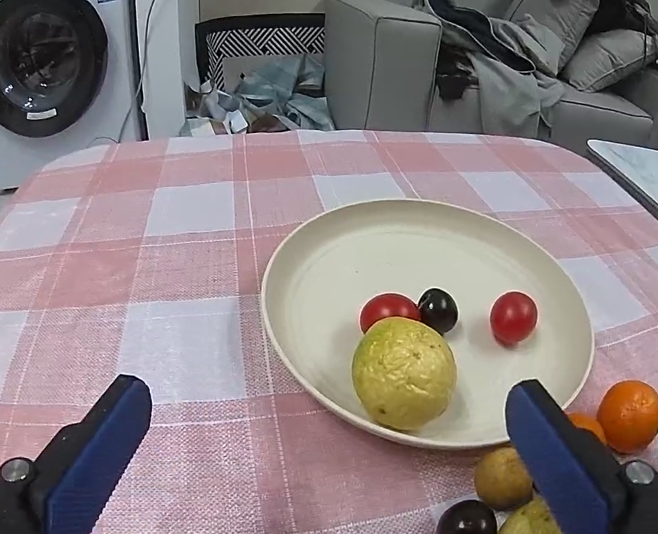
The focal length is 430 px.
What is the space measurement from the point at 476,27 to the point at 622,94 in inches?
31.19

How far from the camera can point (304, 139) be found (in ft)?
1.478

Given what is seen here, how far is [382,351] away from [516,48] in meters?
1.272

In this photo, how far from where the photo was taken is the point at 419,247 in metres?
0.300

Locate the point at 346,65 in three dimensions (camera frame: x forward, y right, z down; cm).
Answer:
(124.9, 5.5, -64.0)

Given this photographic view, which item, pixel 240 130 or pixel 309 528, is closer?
pixel 309 528

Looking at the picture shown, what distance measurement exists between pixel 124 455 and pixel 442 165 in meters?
0.408

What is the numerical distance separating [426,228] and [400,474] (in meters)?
0.186

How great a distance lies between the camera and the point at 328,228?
0.954 ft

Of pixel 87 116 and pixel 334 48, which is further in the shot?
pixel 334 48

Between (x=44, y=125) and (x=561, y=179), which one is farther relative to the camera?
(x=44, y=125)

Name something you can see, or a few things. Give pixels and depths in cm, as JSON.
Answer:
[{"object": "plum", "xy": [468, 526], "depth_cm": 14.0}]

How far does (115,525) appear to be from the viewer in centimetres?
14.5

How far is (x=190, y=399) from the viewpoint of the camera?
0.203 m

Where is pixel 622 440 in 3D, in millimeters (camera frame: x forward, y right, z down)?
(169, 151, 91)

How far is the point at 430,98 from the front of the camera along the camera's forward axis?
1.065 m

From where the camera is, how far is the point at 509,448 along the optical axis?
6.53 inches

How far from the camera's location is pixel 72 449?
0.237ft
